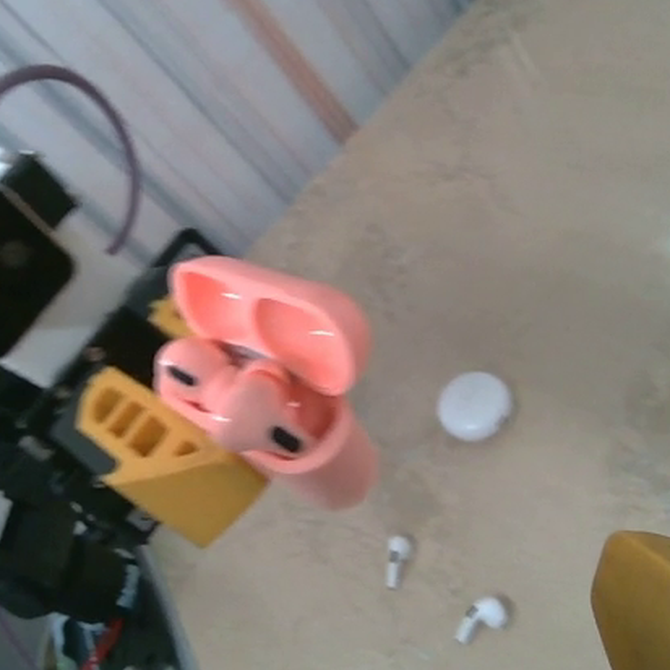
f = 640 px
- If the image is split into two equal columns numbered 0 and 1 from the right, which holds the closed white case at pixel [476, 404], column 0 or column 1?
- Column 0.
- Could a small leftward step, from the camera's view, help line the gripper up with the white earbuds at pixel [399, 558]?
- No.
